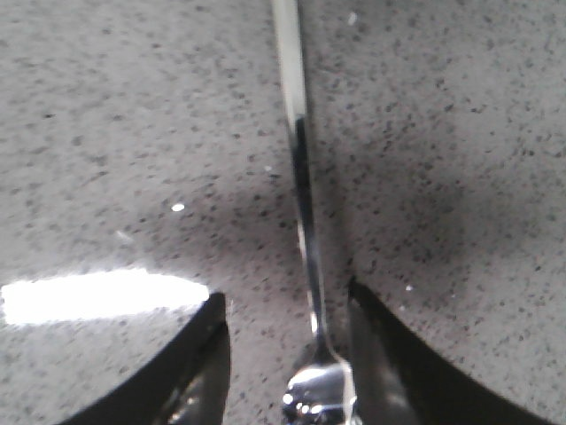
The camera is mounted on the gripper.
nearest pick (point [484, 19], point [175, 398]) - Point [175, 398].
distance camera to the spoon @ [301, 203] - 171 mm.
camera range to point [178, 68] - 163 mm.
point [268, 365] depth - 177 mm.
